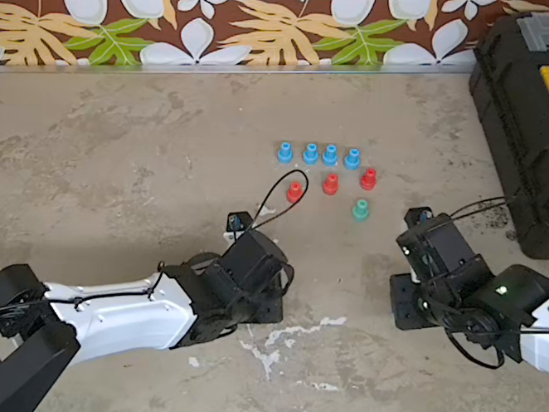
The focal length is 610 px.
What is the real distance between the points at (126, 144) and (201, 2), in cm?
30.3
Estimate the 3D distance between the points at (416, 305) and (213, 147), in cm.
48.3
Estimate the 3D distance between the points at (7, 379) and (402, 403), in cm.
59.3
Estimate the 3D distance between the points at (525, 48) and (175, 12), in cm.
62.7
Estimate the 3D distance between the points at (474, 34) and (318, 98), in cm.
32.9
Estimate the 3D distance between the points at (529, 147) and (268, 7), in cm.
51.7
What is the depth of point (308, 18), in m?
1.186
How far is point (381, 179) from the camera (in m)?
1.070
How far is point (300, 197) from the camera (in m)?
1.038
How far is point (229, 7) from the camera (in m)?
1.157
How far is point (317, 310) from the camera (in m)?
0.921
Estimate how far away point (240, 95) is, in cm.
119.8
